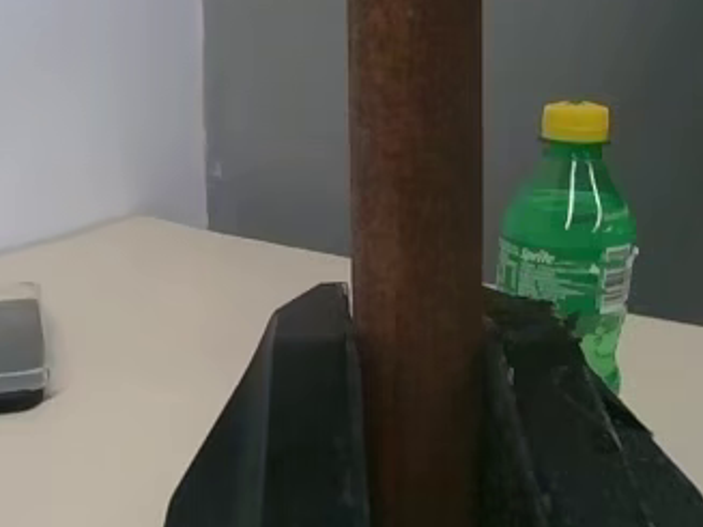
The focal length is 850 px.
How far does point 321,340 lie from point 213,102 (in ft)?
2.72

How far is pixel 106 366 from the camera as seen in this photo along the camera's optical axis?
0.48 meters

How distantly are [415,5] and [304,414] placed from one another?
3.5 cm

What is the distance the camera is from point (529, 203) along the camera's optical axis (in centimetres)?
37.2

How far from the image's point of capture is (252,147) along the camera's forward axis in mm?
870

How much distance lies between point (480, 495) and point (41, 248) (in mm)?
699

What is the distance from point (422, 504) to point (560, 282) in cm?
29.2

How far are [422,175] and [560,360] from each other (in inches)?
0.81

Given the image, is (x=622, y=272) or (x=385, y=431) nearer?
(x=385, y=431)

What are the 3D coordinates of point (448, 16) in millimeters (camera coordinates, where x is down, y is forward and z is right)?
(-21, 71, 8)

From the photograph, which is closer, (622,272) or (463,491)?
(463,491)

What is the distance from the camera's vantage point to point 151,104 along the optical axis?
0.82 meters

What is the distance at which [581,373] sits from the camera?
0.246ft

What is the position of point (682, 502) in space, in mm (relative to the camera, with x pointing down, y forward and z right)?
(18, 64, 25)

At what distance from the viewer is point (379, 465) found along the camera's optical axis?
78mm

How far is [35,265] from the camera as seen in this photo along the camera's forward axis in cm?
66.8

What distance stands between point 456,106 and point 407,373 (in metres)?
0.02

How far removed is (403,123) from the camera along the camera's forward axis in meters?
0.07

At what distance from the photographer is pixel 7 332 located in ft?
1.60

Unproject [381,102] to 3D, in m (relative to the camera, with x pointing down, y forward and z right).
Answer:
(-0.014, 0.073, 0.003)
